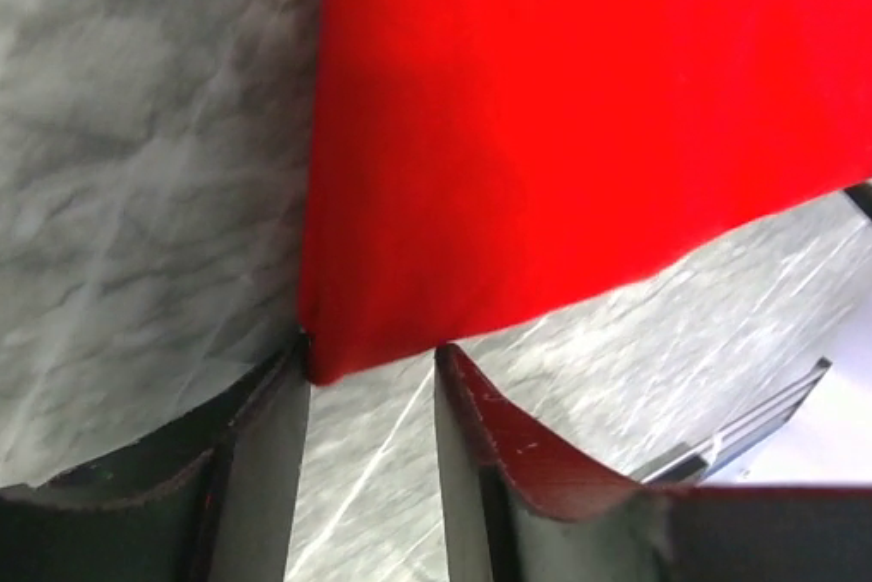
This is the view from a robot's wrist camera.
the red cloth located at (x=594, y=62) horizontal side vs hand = right
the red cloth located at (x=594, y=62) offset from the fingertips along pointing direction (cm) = 4.3
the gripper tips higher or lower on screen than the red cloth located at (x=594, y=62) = lower
